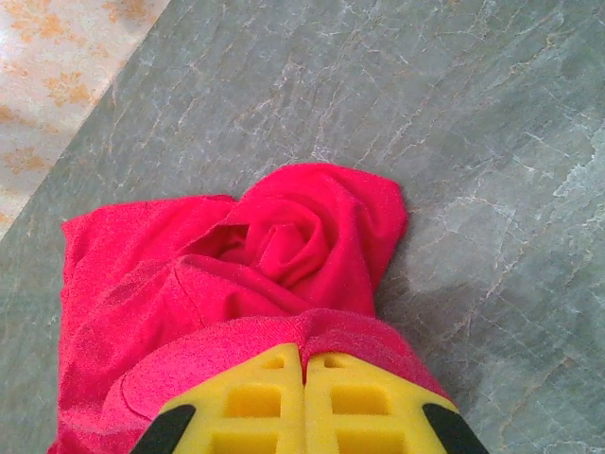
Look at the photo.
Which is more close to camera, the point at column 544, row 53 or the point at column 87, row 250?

The point at column 544, row 53.

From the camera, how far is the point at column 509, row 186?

Approx. 8.5 inches.

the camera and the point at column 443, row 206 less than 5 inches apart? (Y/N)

N.

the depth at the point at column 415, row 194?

Approx. 9.7 inches.

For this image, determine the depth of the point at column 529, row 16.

Approx. 8.6 inches.

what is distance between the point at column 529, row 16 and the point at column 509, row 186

Approx. 4.1 inches.

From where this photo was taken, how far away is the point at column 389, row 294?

Approx. 9.8 inches.

